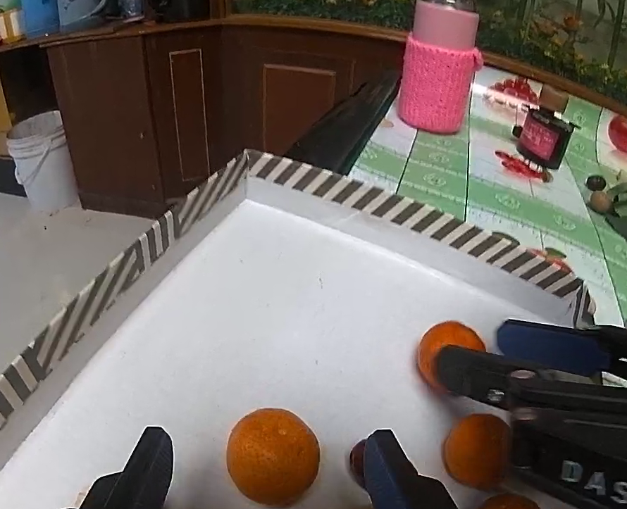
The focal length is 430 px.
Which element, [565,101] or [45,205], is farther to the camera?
[45,205]

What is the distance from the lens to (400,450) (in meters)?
0.103

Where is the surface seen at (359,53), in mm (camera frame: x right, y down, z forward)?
(147, -607, 1200)

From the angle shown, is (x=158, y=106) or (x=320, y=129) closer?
(x=320, y=129)

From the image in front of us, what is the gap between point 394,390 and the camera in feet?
0.614

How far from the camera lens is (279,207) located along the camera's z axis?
0.917 feet

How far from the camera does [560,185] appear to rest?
42.0cm

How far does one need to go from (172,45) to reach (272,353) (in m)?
1.299

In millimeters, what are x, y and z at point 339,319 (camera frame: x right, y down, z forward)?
(13, 33, 216)

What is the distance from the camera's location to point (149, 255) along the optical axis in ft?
0.643

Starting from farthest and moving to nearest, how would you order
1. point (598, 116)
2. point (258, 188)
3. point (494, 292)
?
point (598, 116) > point (258, 188) > point (494, 292)

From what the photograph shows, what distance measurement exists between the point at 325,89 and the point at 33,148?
113.1cm

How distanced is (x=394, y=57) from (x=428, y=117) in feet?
2.793

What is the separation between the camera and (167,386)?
0.171 m

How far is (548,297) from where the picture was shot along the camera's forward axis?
237 mm

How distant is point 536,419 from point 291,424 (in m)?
0.079

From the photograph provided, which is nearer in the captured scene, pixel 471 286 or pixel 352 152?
pixel 471 286

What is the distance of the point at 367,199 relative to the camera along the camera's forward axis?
25.8 cm

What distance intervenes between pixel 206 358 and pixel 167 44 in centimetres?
129.4

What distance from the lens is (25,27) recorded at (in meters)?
1.172

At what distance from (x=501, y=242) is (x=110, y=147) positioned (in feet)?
4.855

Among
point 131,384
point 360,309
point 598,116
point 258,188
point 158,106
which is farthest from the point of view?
point 158,106

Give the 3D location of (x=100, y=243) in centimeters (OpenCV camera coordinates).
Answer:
(-77.0, -6.4, 145.6)
